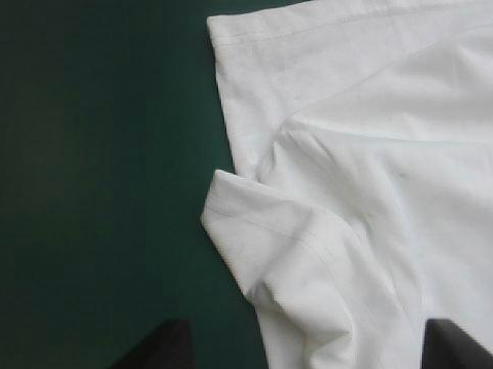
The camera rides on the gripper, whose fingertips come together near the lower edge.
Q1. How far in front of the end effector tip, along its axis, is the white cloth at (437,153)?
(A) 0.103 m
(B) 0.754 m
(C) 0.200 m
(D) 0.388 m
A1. (C)

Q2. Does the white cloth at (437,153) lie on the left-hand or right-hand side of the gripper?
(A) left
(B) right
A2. (B)

